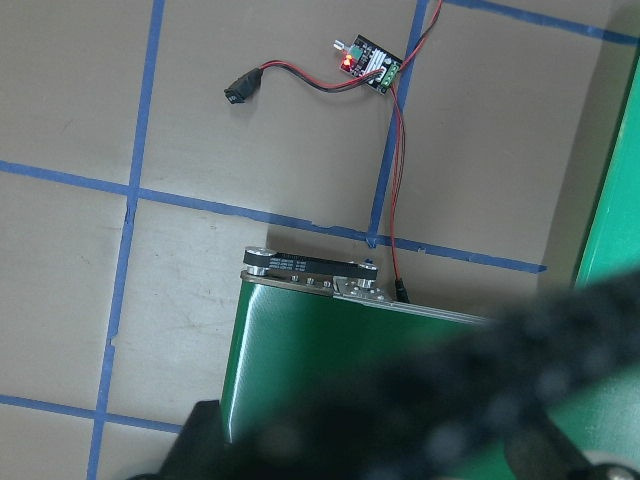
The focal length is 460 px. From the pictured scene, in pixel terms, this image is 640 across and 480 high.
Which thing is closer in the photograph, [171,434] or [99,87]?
[99,87]

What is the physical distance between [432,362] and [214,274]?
0.343 metres

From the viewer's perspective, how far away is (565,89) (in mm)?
455

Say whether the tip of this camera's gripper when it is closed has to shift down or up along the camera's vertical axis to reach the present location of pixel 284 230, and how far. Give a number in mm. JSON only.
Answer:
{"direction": "up", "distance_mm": 69}

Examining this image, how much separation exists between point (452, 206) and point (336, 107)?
0.152 metres

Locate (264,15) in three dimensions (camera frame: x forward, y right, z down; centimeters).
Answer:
(43.5, -5.5, -21.3)

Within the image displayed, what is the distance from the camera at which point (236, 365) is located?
407 mm

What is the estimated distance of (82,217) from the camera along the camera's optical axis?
1.491ft

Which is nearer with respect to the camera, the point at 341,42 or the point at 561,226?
the point at 341,42

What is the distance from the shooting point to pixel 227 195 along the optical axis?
45.7cm

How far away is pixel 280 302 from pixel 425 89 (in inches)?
9.73

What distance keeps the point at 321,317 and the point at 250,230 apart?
12.1 centimetres

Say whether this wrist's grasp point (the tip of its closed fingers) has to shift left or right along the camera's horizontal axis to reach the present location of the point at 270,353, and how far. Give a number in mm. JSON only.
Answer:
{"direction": "left", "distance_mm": 58}

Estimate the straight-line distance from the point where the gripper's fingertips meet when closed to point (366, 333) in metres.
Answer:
0.249

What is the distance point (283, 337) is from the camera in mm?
404

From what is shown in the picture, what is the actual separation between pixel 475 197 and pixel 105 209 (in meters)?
0.367

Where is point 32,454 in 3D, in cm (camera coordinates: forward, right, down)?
(48.8, -30.7, 22.5)

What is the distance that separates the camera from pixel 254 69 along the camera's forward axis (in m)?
0.436

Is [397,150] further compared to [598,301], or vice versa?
[397,150]

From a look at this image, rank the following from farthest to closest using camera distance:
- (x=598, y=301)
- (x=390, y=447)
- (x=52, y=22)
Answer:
(x=52, y=22), (x=598, y=301), (x=390, y=447)

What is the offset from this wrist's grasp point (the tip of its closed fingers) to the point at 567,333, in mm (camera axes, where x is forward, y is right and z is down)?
(7, 76, -24)

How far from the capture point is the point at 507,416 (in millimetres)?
146

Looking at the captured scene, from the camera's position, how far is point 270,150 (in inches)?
17.81

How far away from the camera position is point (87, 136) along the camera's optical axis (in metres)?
0.444

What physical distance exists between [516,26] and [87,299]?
49.9 centimetres

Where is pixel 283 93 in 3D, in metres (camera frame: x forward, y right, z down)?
(0.445, -0.038, -0.143)

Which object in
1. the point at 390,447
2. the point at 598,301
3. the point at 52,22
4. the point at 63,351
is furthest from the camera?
the point at 63,351
